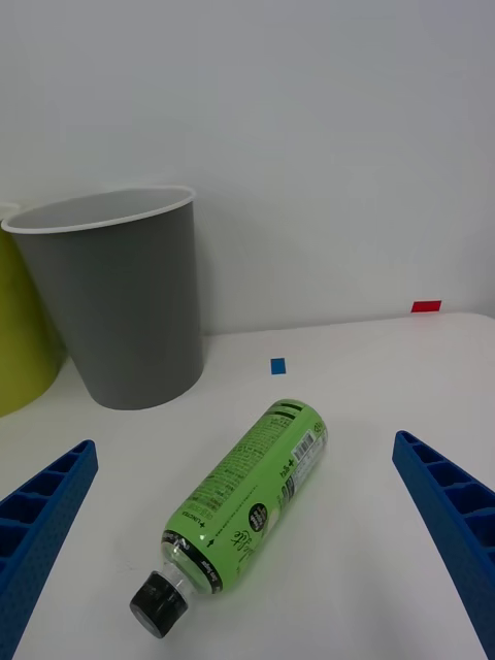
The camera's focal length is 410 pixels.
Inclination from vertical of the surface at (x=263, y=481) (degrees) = 49 deg
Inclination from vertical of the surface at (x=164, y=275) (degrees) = 7 deg
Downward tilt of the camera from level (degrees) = 28 deg
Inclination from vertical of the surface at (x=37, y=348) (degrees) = 3 deg
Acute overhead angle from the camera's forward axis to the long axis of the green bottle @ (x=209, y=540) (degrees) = 37 deg
